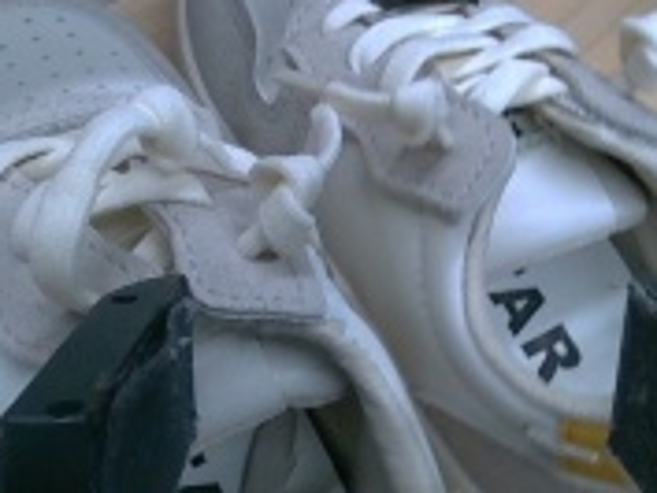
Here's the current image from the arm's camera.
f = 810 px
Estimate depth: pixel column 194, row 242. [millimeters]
101mm

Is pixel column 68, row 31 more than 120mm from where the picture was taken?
yes

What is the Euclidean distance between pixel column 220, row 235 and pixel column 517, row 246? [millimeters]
55mm

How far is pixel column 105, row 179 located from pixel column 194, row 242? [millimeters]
13mm

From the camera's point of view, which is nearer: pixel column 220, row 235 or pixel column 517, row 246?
pixel column 220, row 235

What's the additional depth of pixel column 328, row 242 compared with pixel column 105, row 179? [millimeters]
32mm

